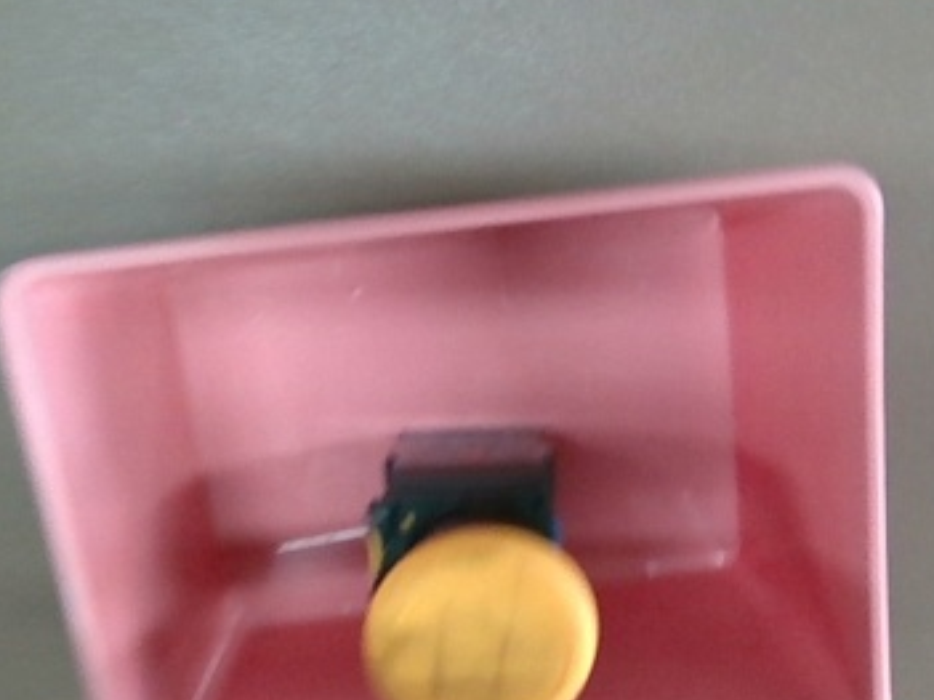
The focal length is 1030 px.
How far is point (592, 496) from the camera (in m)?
0.253
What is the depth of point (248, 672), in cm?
23.8
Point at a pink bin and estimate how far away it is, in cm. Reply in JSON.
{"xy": [820, 445], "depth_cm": 20.3}
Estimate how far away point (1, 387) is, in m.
0.234
